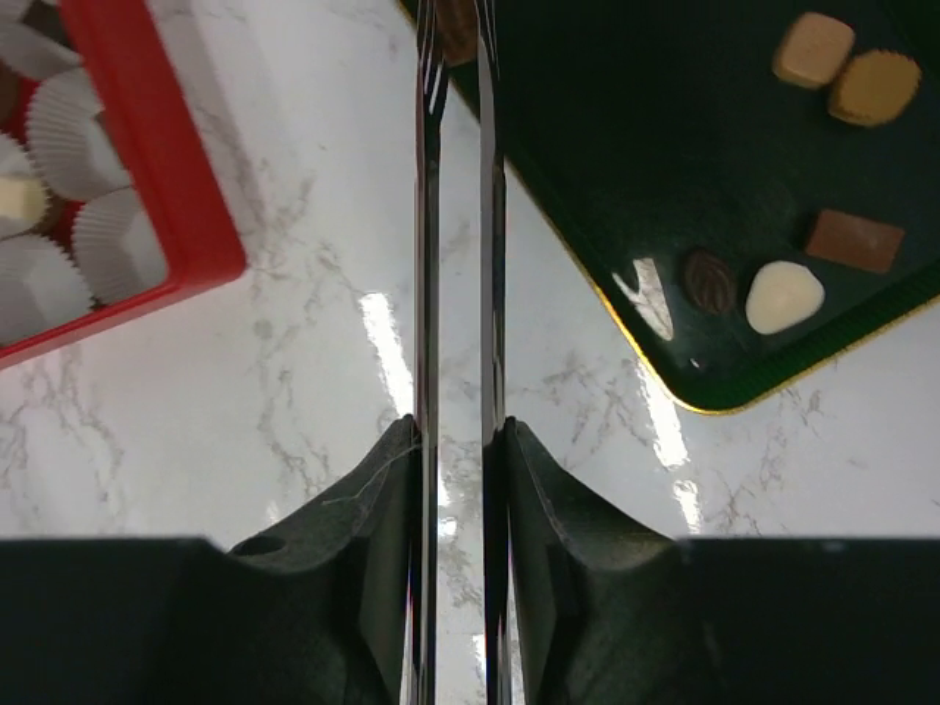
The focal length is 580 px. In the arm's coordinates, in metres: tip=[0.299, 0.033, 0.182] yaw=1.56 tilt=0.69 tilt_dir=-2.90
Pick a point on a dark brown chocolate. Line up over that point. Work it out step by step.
Dark brown chocolate: pixel (710, 282)
Spot straight below the gripper: (527, 330)
Error right in the picture ≈ 0.089 m
Error up in the picture ≈ 0.029 m
Picture right, in the arm's axes = (cos(yaw), sin(yaw)) = (cos(1.56), sin(1.56)) = (0.011, 1.000)
Picture up, in the arm's axes = (-sin(yaw), cos(yaw)) = (-1.000, 0.011)
Move = error right × picture right + error up × picture up = 0.089 × (0.011, 1.000) + 0.029 × (-1.000, 0.011) = (-0.028, 0.089) m
Goal = tip + move = (0.299, 0.033) + (-0.028, 0.089) = (0.271, 0.122) m
Distance to move = √((-0.028)² + 0.089²) = 0.093 m
Lined up before moving (within 0.02 m)? 0.093 ≥ 0.02, so no
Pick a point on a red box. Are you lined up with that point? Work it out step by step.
Red box: pixel (115, 37)
Spot straight below the gripper: (527, 330)
Error right in the picture ≈ -0.200 m
Error up in the picture ≈ 0.149 m
Picture right, in the arm's axes = (cos(yaw), sin(yaw)) = (cos(1.56), sin(1.56)) = (0.011, 1.000)
Picture up, in the arm's axes = (-sin(yaw), cos(yaw)) = (-1.000, 0.011)
Move = error right × picture right + error up × picture up = -0.200 × (0.011, 1.000) + 0.149 × (-1.000, 0.011) = (-0.151, -0.198) m
Goal = tip + move = (0.299, 0.033) + (-0.151, -0.198) = (0.148, -0.165) m
Distance to move = √((-0.151)² + (-0.198)²) = 0.249 m
Lined up (within 0.02 m)? 0.249 ≥ 0.02, so no
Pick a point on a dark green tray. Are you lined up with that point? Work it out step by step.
Dark green tray: pixel (657, 140)
Spot straight below the gripper: (527, 330)
Error right in the picture ≈ 0.063 m
Error up in the picture ≈ 0.097 m
Picture right, in the arm's axes = (cos(yaw), sin(yaw)) = (cos(1.56), sin(1.56)) = (0.011, 1.000)
Picture up, in the arm's axes = (-sin(yaw), cos(yaw)) = (-1.000, 0.011)
Move = error right × picture right + error up × picture up = 0.063 × (0.011, 1.000) + 0.097 × (-1.000, 0.011) = (-0.096, 0.064) m
Goal = tip + move = (0.299, 0.033) + (-0.096, 0.064) = (0.203, 0.097) m
Distance to move = √((-0.096)² + 0.064²) = 0.115 m
Lined up (within 0.02 m)? 0.115 ≥ 0.02, so no
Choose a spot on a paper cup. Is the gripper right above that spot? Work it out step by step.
Paper cup: pixel (69, 146)
Spot straight below the gripper: (527, 330)
Error right in the picture ≈ -0.258 m
Error up in the picture ≈ 0.103 m
Picture right, in the arm's axes = (cos(yaw), sin(yaw)) = (cos(1.56), sin(1.56)) = (0.011, 1.000)
Picture up, in the arm's axes = (-sin(yaw), cos(yaw)) = (-1.000, 0.011)
Move = error right × picture right + error up × picture up = -0.258 × (0.011, 1.000) + 0.103 × (-1.000, 0.011) = (-0.106, -0.257) m
Goal = tip + move = (0.299, 0.033) + (-0.106, -0.257) = (0.193, -0.224) m
Distance to move = √((-0.106)² + (-0.257)²) = 0.278 m
Lined up (within 0.02 m)? 0.278 ≥ 0.02, so no
